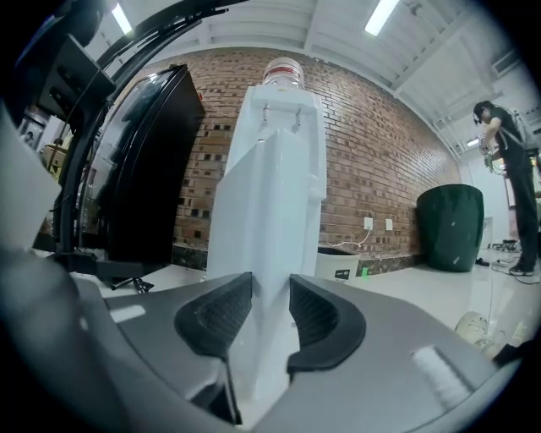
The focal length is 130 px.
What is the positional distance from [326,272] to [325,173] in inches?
12.07

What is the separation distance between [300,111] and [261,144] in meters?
0.351

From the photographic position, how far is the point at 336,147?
81.1 centimetres

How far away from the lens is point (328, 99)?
2.819 feet

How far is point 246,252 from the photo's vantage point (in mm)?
125

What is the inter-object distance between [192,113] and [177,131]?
0.181 metres

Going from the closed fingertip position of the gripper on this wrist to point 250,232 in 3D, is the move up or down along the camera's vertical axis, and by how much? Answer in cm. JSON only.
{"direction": "up", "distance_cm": 3.3}

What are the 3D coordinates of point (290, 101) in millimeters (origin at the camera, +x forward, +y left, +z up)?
(362, -69, 390)

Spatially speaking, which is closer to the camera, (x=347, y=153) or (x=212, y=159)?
(x=212, y=159)

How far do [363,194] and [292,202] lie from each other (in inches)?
37.59

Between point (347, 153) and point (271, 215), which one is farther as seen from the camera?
point (347, 153)

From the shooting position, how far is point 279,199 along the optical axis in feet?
0.371

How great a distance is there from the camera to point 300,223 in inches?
4.82

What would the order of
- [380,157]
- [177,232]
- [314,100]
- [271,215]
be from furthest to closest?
[380,157]
[177,232]
[314,100]
[271,215]

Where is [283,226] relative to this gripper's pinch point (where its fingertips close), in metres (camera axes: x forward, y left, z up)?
(0.007, -0.019, 0.041)

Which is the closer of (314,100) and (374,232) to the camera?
(314,100)

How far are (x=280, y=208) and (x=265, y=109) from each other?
15.62 inches

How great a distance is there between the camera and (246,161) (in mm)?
149

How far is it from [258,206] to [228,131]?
862 mm

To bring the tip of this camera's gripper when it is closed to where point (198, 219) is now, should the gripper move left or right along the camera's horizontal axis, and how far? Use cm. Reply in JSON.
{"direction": "left", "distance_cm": 40.9}

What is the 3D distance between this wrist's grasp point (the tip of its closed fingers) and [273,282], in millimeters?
13

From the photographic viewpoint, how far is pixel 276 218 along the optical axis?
112mm

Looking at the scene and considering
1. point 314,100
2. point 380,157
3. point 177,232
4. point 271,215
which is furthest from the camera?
point 380,157

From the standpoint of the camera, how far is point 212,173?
710 millimetres

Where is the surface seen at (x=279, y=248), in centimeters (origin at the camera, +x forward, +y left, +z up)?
(11.1, -0.8, -3.1)

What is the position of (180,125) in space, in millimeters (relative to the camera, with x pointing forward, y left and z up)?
(513, 475, 463)

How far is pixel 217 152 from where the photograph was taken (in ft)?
2.373
